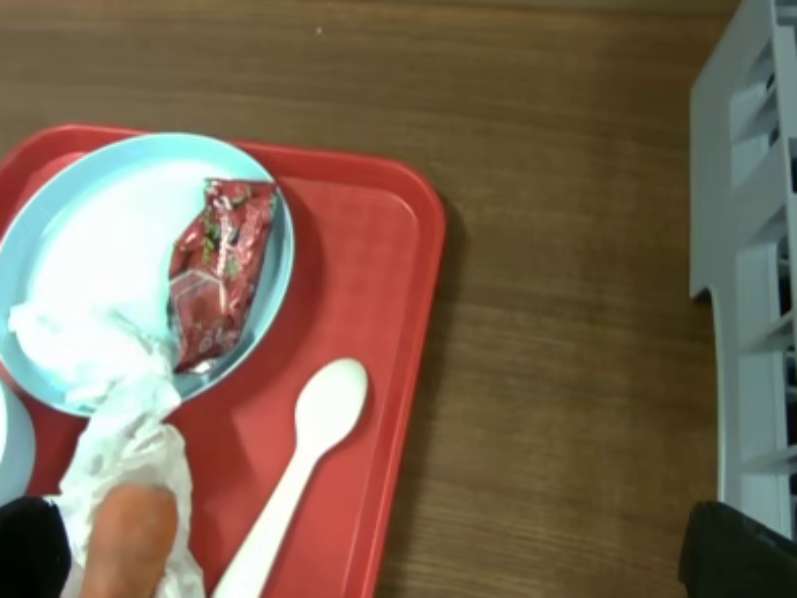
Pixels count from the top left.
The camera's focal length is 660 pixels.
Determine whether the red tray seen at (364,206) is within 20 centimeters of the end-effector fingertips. no
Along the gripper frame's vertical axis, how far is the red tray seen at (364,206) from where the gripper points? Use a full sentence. For the arm to point straight at the red tray seen at (364,206), its up/down shift in the gripper frame is 5 centimeters down.
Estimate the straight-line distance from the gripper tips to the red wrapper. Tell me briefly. Distance from the fingertips to the red wrapper: 30 centimeters.
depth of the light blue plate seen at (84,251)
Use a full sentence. From where the picture was taken, the light blue plate seen at (84,251) is about 41 centimeters away.
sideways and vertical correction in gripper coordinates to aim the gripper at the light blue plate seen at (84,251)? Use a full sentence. In the gripper's frame, pointing the fingers straight at the light blue plate seen at (84,251) calls for a shift of 18 centimeters left and 8 centimeters down.
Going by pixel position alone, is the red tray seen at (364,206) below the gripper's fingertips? No.
